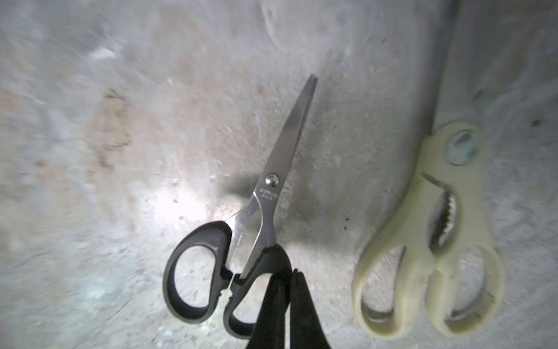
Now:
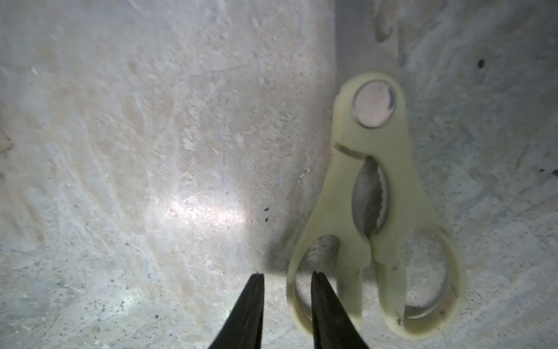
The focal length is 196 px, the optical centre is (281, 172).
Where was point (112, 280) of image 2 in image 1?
[192, 271]
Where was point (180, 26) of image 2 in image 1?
[308, 62]
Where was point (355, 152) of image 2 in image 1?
[439, 181]
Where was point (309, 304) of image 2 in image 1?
[368, 305]
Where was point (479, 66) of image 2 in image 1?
[534, 125]
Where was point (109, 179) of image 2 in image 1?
[214, 180]
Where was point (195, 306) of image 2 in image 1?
hidden
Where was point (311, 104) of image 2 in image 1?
[403, 138]
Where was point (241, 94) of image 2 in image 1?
[347, 123]
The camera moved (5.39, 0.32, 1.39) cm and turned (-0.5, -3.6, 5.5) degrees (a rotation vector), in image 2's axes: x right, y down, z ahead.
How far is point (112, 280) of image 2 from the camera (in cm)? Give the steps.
Same point in image 1: (192, 271)
Lens distortion: small, but non-square pixels can throw off triangulation
Depth by eye ~ 11.1 cm
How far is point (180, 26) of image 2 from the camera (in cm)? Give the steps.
Same point in image 1: (308, 62)
Lens distortion: small, but non-square pixels can throw off triangulation
Depth by eye ~ 7.8 cm
